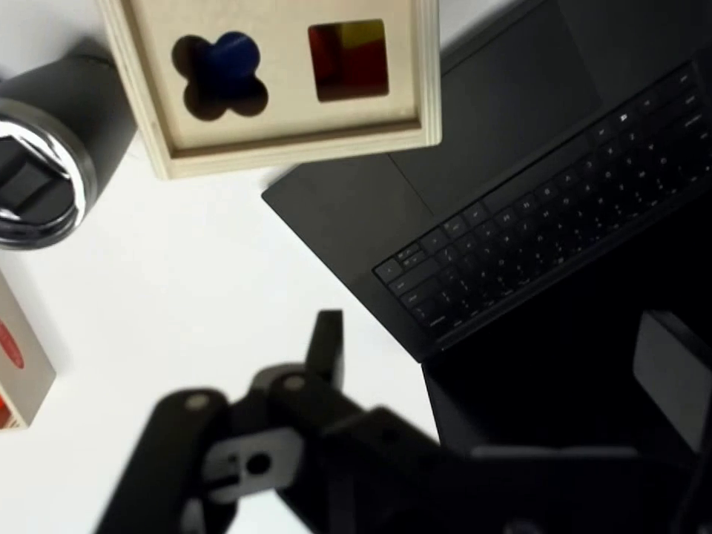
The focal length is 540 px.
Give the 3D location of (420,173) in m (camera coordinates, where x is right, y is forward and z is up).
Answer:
(0.050, 0.417, 0.072)

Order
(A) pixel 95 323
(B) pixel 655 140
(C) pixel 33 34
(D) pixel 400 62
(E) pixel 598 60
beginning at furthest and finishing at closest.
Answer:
(A) pixel 95 323, (B) pixel 655 140, (E) pixel 598 60, (C) pixel 33 34, (D) pixel 400 62

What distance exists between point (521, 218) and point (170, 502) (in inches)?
16.00

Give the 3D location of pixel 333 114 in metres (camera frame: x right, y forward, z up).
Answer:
(-0.011, 0.264, 0.074)

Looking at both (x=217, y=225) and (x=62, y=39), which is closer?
(x=62, y=39)

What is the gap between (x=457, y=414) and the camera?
1.500ft

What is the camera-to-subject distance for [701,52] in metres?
0.389

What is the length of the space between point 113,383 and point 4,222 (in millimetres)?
273

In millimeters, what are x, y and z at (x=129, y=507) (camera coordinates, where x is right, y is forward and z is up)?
(-34, 84, -36)

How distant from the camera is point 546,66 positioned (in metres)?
0.383

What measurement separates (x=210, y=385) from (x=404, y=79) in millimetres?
367

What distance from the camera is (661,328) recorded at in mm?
143

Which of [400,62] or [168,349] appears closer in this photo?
[400,62]

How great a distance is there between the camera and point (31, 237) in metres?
0.277

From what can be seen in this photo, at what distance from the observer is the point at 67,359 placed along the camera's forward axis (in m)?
0.489

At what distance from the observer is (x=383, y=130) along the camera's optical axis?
0.266 metres

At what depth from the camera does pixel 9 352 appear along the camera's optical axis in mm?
433

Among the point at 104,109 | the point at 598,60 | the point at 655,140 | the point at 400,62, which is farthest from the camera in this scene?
the point at 655,140

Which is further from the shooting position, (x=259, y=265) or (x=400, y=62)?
(x=259, y=265)

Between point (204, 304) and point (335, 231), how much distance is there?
0.431 ft

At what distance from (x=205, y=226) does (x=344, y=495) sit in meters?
0.358

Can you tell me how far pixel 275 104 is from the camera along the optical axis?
260mm

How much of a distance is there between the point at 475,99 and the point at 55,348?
403mm
